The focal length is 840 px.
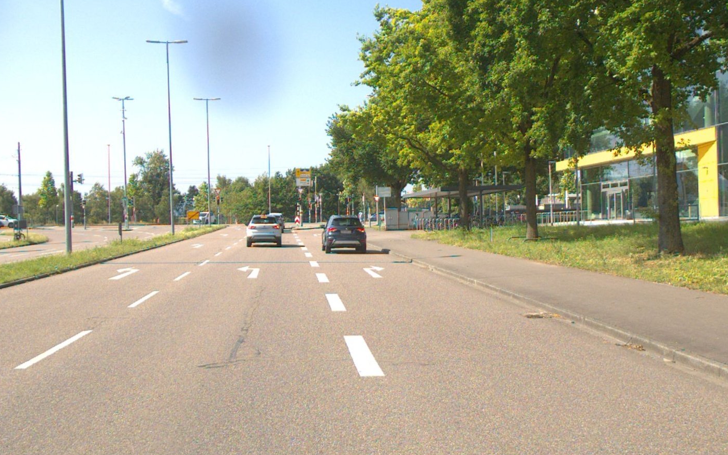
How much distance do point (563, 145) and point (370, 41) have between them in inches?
1004

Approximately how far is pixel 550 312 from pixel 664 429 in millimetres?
7384

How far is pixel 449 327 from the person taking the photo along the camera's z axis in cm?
1170

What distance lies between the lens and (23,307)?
1481 cm

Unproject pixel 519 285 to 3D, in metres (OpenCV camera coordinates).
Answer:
(3.15, 1.12, 16.92)

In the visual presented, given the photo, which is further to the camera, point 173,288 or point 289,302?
point 173,288

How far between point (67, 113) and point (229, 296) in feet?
47.7

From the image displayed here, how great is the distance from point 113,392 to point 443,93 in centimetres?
2715

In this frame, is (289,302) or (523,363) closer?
(523,363)

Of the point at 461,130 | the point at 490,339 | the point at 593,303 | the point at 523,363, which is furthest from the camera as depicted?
the point at 461,130

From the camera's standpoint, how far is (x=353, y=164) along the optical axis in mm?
67567

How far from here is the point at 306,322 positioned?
1235 cm

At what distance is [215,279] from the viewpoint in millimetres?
20278

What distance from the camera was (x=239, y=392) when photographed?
288 inches

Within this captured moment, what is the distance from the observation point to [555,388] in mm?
7536

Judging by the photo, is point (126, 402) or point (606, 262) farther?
point (606, 262)

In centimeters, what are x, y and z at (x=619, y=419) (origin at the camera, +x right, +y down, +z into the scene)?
(198, 142, 646)

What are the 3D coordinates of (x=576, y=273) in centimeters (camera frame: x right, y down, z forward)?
(489, 99, 1914)

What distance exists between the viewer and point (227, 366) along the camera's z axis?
8704mm

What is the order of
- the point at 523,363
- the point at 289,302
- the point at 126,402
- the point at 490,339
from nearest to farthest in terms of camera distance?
the point at 126,402 < the point at 523,363 < the point at 490,339 < the point at 289,302

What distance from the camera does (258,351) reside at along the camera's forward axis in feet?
31.9

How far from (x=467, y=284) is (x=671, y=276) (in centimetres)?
436

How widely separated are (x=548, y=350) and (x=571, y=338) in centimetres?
106
